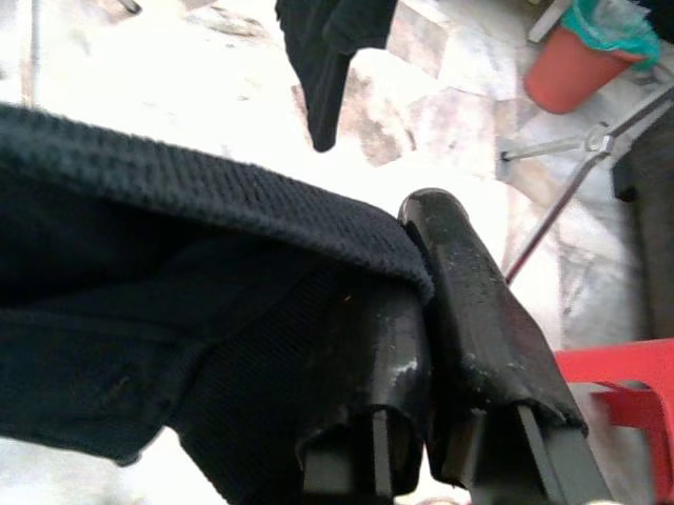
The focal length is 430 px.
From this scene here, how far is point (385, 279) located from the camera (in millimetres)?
64

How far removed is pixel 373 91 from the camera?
114.5 centimetres

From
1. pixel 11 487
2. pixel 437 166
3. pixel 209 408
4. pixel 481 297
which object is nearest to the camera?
pixel 481 297

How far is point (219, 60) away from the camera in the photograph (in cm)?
104.6

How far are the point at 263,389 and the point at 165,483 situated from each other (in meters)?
0.75

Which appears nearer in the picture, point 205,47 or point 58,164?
point 58,164

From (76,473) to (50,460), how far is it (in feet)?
0.15

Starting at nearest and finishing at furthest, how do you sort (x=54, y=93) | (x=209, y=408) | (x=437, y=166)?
(x=209, y=408)
(x=54, y=93)
(x=437, y=166)

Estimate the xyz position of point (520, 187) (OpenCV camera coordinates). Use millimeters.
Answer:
(489, -167, 1142)

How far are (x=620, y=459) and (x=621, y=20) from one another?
1.04m

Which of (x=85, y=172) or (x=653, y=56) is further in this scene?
(x=653, y=56)

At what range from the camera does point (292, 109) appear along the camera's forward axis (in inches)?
41.04

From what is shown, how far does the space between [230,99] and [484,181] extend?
2.220 feet

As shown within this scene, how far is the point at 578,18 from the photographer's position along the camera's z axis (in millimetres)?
1093

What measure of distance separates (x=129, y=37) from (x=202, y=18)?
0.20 metres

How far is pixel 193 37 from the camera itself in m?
1.05

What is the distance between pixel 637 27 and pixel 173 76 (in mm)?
1157

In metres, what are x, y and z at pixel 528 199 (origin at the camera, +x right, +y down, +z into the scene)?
(0.504, -0.134, 1.131)

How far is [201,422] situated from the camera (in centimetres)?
9.9

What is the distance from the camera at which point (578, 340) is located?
38.87 inches

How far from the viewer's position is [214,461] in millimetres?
93

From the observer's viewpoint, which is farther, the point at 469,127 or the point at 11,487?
the point at 469,127

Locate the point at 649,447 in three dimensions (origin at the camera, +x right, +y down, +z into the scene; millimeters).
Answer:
(673, 430, 924)
